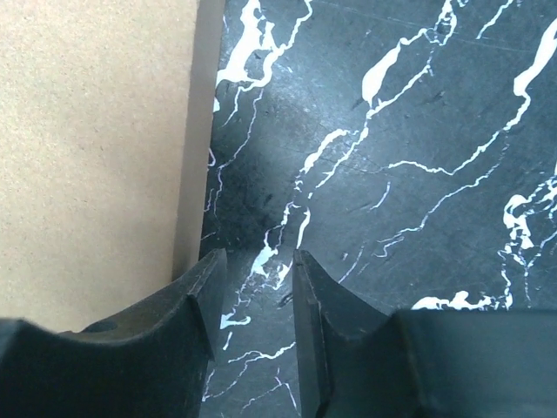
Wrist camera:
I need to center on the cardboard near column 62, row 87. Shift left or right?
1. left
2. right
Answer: 1
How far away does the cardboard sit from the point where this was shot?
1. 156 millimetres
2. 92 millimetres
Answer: 1
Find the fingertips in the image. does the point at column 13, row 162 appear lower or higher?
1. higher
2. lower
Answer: 1
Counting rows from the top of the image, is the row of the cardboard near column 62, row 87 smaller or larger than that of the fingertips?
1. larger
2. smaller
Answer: 2
